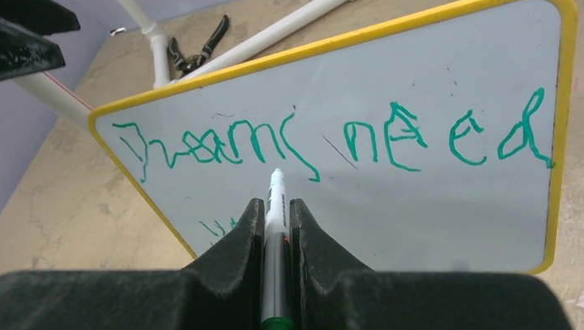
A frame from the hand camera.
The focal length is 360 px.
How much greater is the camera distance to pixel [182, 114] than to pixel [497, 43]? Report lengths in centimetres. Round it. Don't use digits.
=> Seven centimetres
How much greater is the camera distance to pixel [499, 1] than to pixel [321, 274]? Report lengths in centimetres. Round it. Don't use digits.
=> Seven centimetres
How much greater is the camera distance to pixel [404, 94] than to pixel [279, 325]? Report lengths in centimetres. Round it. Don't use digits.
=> Eleven centimetres
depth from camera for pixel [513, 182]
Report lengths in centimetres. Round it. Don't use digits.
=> Twenty-one centimetres
